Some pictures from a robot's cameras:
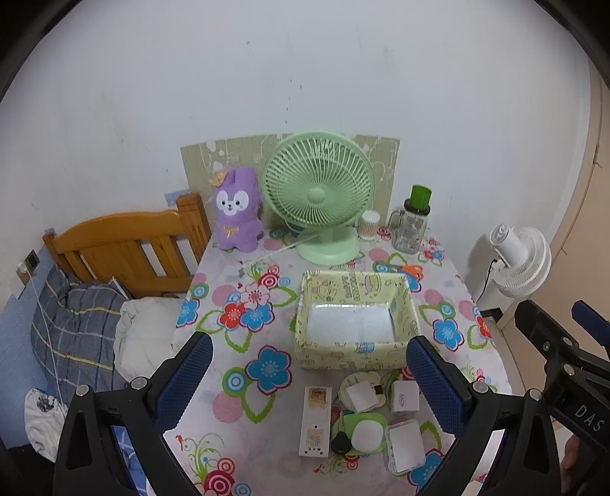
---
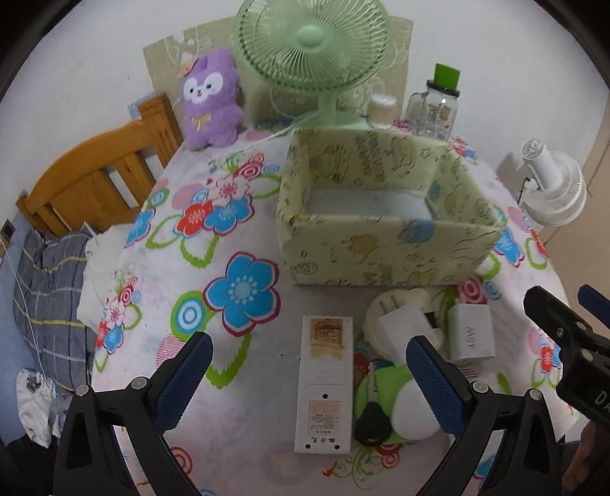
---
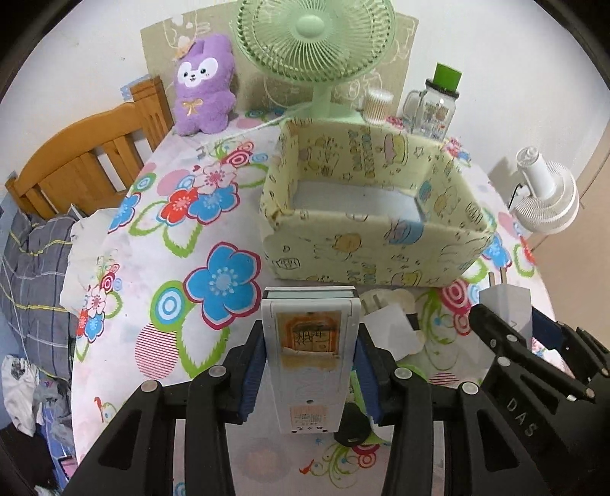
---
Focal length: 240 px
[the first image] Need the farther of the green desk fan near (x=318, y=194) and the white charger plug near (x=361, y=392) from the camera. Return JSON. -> {"estimate": "green desk fan"}
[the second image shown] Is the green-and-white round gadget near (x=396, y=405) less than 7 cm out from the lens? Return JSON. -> {"estimate": false}
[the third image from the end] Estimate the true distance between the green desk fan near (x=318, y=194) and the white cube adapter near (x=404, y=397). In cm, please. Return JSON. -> {"estimate_cm": 38.3}
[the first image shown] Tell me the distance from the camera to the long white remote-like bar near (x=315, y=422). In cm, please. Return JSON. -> {"estimate_cm": 30.5}
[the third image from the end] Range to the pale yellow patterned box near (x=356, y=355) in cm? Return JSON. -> {"estimate_cm": 33.3}
